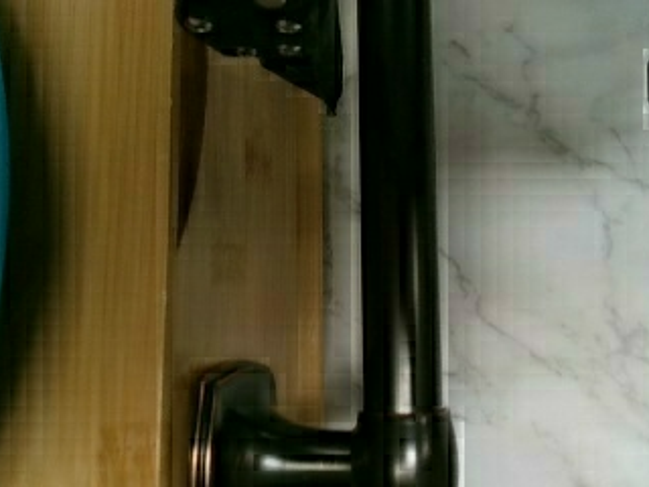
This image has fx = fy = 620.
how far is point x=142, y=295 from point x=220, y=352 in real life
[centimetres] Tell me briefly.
Estimated: 3.7 centimetres.
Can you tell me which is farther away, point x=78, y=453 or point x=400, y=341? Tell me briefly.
Point x=400, y=341 is the farther one.
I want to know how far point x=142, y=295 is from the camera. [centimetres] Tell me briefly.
Depth: 13.9 centimetres.
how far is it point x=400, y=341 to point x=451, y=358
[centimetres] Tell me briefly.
Roughly 9.1 centimetres.
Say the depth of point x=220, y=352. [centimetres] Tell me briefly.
Approximately 16.9 centimetres.
